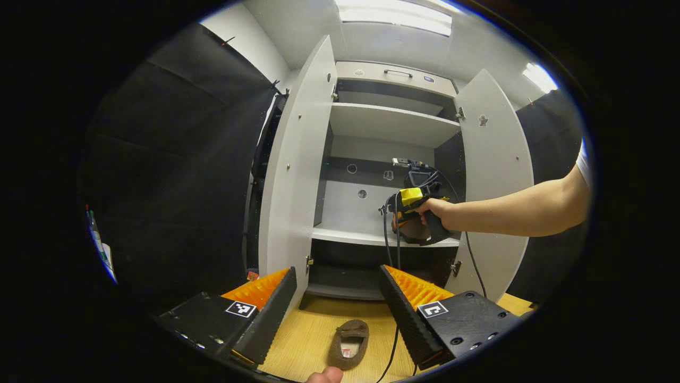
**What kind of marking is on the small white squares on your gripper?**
A black, blocky square-code pattern

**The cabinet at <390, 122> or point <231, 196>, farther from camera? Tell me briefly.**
Point <231, 196> is the farther one.

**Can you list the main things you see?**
I see an open cabinet, a shoe on the floor, a person's arm holding a black and yellow device, dark curtain-like sheets, ceiling lights and two orange and black gripper fingers.

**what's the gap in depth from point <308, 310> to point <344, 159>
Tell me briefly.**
Around 0.269 meters deeper.

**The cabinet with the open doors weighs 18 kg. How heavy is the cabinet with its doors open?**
The cabinet weighs 18 kg.

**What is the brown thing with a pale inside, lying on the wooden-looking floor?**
A shoe

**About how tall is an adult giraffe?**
Around 4.5 to 5.5 metres

